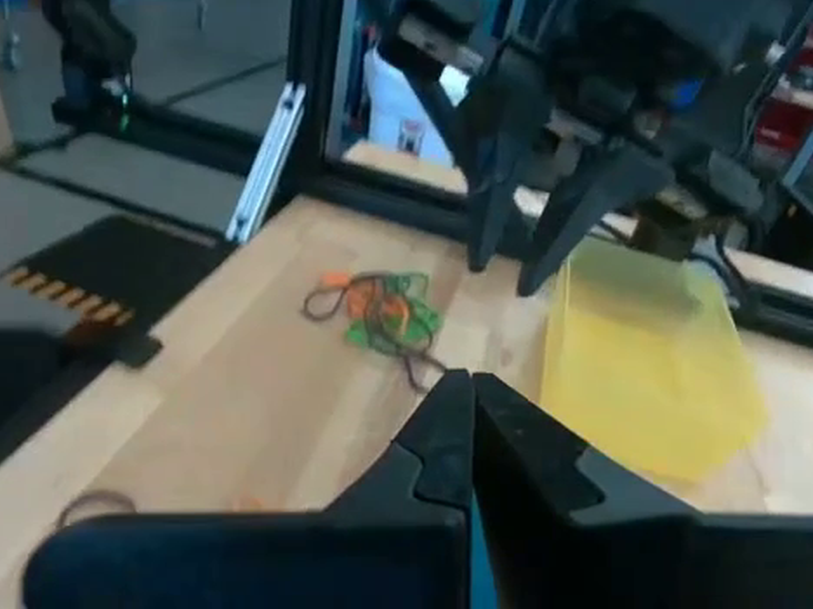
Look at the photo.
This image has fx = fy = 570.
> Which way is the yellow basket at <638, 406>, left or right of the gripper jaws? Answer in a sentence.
The lateral correction needed for the yellow basket at <638, 406> is to the right.
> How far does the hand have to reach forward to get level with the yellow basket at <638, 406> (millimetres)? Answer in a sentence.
Projected onto the approach axis, the distance from the fingertips to the yellow basket at <638, 406> comes to 192 mm.
